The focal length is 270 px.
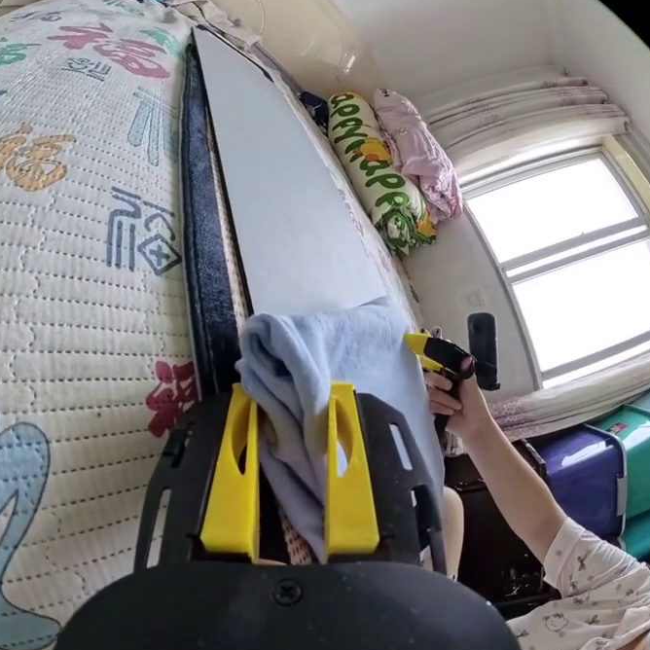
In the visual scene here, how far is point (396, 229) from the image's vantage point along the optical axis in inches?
85.78

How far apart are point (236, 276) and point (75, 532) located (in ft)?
1.04

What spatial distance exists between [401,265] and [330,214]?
1.88 meters

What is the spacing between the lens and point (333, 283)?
0.60m

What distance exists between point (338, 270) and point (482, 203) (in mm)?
2810

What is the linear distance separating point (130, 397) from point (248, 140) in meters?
0.62

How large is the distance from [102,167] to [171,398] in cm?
27.2

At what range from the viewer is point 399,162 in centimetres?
192.7

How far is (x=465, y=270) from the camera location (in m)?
2.40

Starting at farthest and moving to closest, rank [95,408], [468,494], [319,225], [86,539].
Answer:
[468,494]
[319,225]
[95,408]
[86,539]

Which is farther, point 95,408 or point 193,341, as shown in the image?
point 193,341

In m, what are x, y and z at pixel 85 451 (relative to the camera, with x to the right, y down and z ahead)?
(-0.167, 0.080, 0.129)

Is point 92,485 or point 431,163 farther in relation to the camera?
point 431,163

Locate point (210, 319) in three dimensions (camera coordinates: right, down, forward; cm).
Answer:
(-11.9, -0.8, 27.2)

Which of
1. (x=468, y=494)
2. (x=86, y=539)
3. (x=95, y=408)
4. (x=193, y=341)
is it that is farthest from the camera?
(x=468, y=494)

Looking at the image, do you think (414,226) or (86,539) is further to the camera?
(414,226)

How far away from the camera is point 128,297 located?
8.35 inches

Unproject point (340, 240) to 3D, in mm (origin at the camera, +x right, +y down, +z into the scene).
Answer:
(46, -244, 787)

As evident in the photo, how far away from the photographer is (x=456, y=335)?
2.36 metres

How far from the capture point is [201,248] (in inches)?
11.86

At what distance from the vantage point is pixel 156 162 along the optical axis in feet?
0.98

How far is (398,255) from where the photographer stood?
262.2cm

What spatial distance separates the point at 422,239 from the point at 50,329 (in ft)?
8.75
